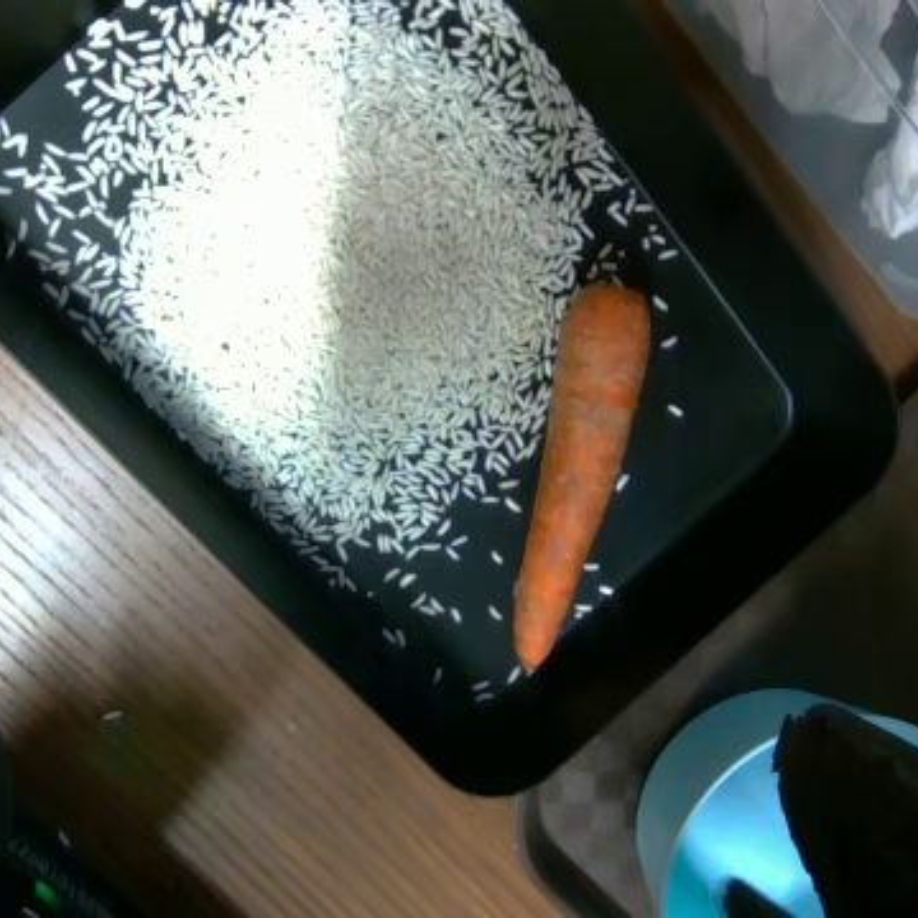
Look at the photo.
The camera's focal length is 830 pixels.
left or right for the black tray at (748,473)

right

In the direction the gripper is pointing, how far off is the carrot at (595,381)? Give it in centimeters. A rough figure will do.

17

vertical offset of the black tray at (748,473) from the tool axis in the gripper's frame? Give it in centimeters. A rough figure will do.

6 down

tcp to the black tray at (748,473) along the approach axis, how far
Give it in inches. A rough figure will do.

8

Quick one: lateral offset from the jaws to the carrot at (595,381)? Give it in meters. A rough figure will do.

0.06 right

